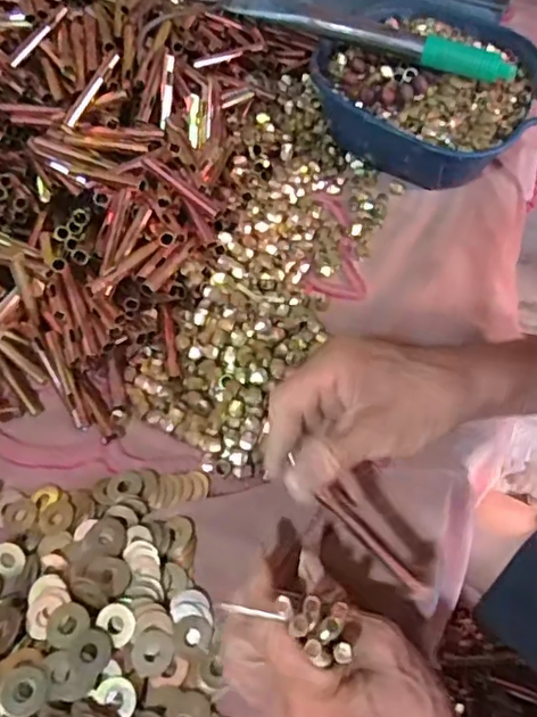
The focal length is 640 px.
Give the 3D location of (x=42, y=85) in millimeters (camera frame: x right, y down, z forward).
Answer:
(-221, -268, 614)

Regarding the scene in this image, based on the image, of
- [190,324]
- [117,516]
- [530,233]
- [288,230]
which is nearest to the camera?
[117,516]

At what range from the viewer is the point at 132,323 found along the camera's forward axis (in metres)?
0.528

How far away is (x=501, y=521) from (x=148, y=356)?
33.8cm

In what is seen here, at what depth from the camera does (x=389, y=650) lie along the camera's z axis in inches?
14.06

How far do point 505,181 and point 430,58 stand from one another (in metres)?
0.148

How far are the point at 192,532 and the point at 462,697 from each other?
437 mm

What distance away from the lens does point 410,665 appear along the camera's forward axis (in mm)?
357

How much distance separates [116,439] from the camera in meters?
0.501

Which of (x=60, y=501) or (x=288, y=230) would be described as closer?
(x=60, y=501)

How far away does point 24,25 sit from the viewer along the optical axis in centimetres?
60.6

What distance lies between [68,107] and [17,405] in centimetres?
28.4

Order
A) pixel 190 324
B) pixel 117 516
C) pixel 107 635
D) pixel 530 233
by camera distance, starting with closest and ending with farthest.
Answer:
1. pixel 107 635
2. pixel 117 516
3. pixel 190 324
4. pixel 530 233

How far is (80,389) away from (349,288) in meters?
0.241

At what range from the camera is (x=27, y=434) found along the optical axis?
515 millimetres

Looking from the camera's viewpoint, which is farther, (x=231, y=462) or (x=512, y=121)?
(x=512, y=121)

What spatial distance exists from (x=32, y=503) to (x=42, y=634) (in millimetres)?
102

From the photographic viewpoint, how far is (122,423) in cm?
50.6

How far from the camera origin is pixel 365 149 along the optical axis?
2.048 ft

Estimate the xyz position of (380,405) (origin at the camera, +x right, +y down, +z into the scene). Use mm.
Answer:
(63, 25, 356)

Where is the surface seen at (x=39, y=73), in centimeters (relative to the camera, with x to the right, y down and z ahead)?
(-22.5, -28.1, 61.5)

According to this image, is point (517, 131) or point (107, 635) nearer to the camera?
point (107, 635)

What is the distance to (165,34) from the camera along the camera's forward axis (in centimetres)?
62.1
